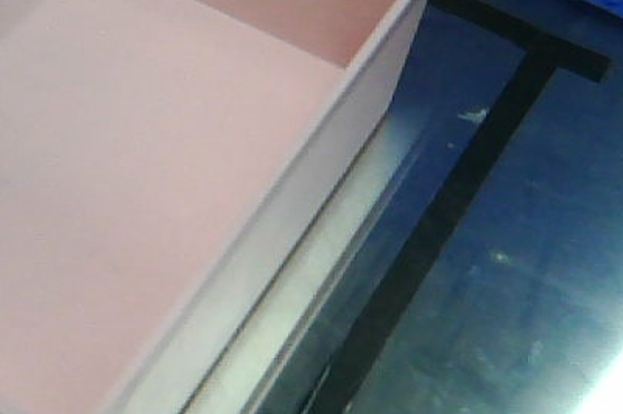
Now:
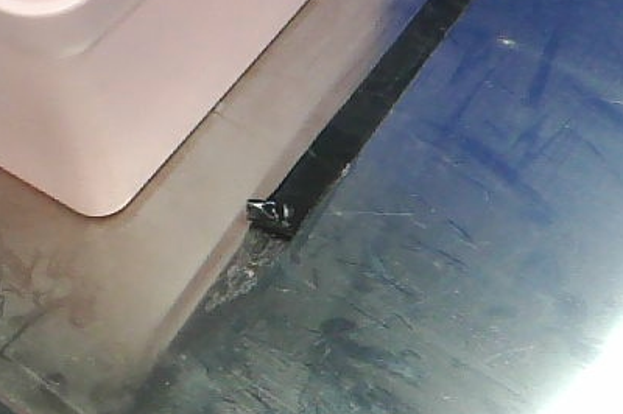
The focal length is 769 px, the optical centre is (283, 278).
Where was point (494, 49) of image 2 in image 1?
[488, 265]
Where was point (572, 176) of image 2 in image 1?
[559, 406]
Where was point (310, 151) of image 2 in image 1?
[314, 391]
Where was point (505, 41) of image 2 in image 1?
[498, 255]
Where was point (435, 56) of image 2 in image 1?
[431, 275]
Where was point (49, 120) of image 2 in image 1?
out of view
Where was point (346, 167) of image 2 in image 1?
[348, 404]
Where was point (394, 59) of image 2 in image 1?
[394, 281]
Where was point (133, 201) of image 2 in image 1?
out of view
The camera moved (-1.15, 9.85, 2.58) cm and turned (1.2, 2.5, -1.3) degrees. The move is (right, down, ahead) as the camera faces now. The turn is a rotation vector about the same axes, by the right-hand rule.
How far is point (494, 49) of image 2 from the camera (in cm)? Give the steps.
Same point in image 1: (488, 265)
Lens distortion: small
Corrected for the turn = (488, 265) rotated by (-1.2, -2.5, 1.3) degrees = (452, 285)
Parallax in y = 285 - 49 = 236 px
Pixels from centre = 285 - 278 = 7 px
Depth = (focal length * move down - pixels from centre * move ahead) / parallax = (769 * 9.85 - 7 * 2.58) / 236 = (7574.65 - 18.06) / 236 = 7556.59 / 236 = 32.0 cm
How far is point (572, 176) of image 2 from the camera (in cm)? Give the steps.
Same point in image 1: (559, 406)
Lens distortion: small
Corrected for the turn = (559, 406) rotated by (-1.2, -2.5, 1.3) degrees = (520, 426)
Parallax in y = 426 - 176 = 250 px
Pixels from centre = 426 - 278 = 148 px
Depth = (focal length * move down - pixels from centre * move ahead) / parallax = (769 * 9.85 - 148 * 2.58) / 250 = (7574.65 - 381.84) / 250 = 7192.81 / 250 = 28.8 cm
